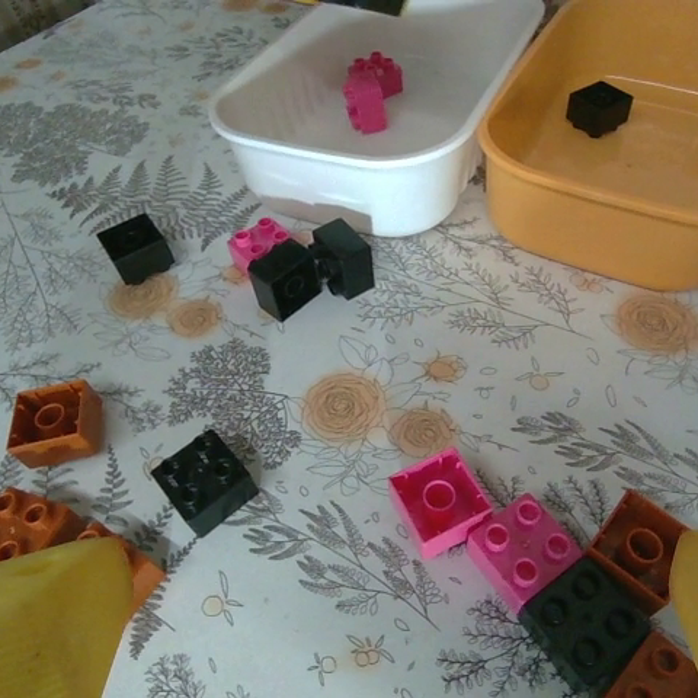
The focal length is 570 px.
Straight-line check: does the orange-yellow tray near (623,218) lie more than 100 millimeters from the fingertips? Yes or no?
Yes

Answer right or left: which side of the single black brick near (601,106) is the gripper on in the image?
Left

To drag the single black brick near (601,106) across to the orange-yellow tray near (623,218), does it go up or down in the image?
Down

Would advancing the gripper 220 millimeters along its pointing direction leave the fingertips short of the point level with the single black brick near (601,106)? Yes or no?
Yes

